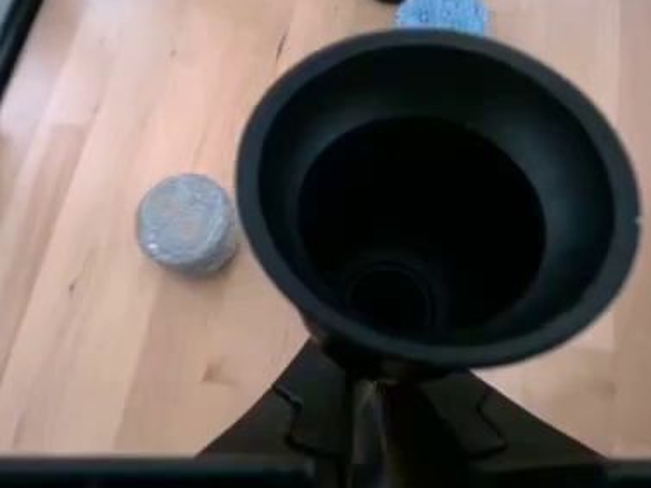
**How far does the camera sit from the spot at (589, 245) (mm)? Return JSON.**
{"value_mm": 63}

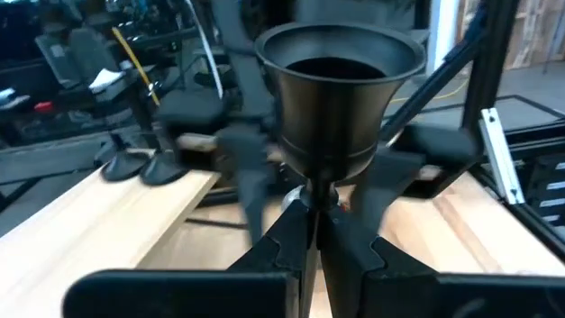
**How far does the camera sit from the spot at (322, 70) (mm)? Return JSON.**
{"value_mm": 93}

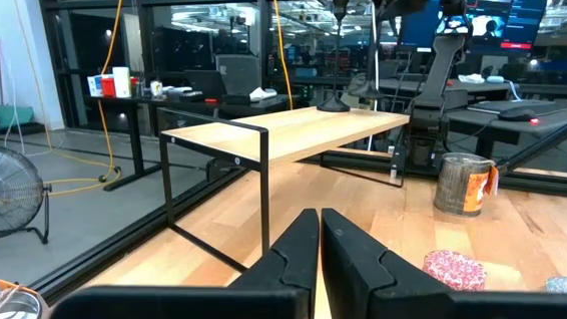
**How far does the camera sit from the spot at (177, 169) (mm)? Return JSON.**
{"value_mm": 3148}

